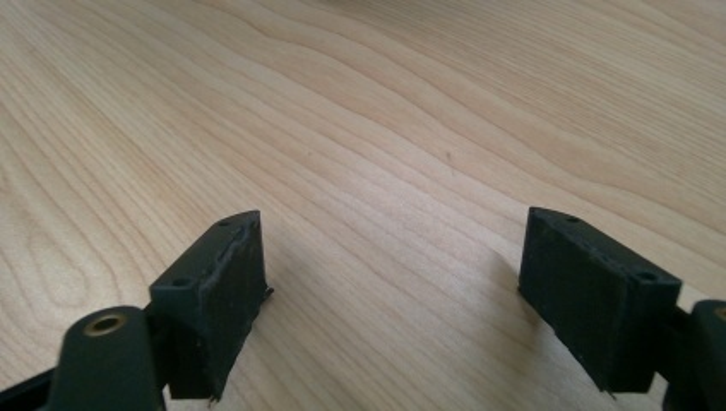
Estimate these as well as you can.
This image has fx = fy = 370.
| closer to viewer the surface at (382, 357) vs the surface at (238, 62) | the surface at (382, 357) |
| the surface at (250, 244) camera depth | 0.080 m |
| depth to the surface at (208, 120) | 0.134 m |
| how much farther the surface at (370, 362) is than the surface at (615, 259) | 0.031 m |
